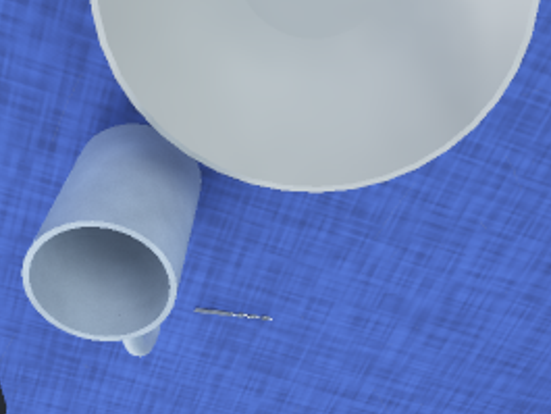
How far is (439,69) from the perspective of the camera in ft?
1.127

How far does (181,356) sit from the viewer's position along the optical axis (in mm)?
494

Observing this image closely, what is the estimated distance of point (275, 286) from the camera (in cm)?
45.8

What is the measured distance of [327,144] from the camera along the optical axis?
359 mm

